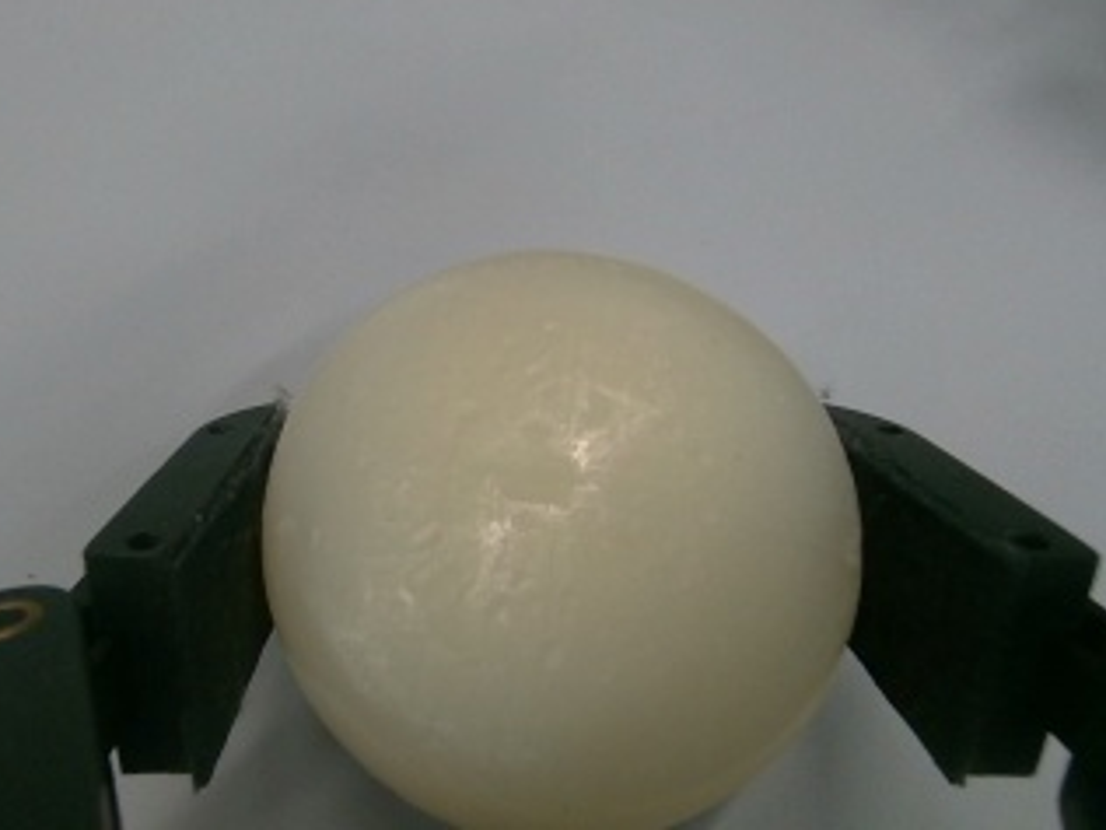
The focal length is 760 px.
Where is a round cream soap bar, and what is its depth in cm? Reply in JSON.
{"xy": [561, 541], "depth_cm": 6.4}
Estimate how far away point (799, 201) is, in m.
0.14
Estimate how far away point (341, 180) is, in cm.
14.2
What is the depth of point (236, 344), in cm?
12.7
